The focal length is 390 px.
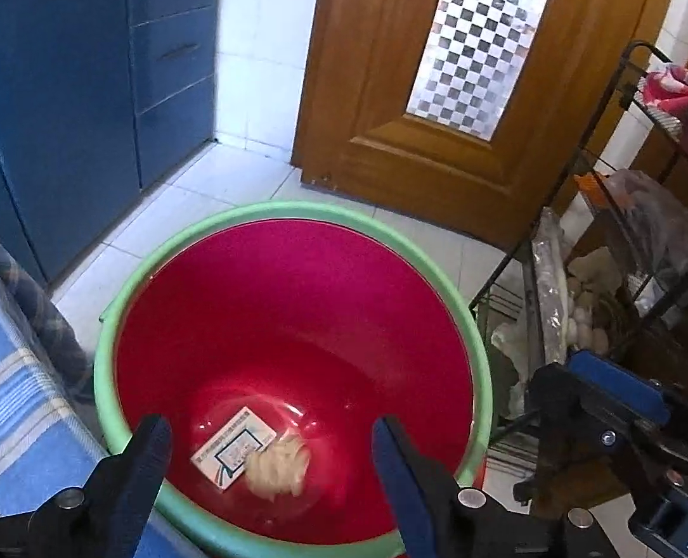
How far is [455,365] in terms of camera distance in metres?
0.271

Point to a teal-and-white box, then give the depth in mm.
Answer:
(233, 449), 367 mm

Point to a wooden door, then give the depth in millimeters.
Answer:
(461,44), 811 millimeters

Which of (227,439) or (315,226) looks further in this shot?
(227,439)

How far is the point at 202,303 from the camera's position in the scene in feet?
0.953

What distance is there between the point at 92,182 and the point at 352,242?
743 millimetres

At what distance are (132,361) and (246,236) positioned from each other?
125mm

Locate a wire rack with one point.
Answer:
(652, 279)

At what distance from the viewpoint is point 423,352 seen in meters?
0.305

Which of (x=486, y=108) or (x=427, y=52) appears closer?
(x=427, y=52)

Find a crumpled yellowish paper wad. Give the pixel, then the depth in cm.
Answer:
[279,465], 36.4 cm

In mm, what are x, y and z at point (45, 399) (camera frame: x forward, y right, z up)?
(134, -134, -53)

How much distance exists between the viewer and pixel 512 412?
0.693 metres

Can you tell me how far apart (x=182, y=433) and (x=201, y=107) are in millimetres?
1043

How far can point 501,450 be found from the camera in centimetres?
73.2

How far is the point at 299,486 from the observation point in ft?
1.176

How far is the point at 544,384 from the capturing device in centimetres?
12.6

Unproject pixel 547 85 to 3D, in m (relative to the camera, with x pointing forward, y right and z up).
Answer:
(0.823, 0.542, 0.501)

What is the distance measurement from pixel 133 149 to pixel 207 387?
2.428ft

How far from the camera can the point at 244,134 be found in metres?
1.239

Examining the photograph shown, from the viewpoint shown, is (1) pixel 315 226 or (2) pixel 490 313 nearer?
(1) pixel 315 226
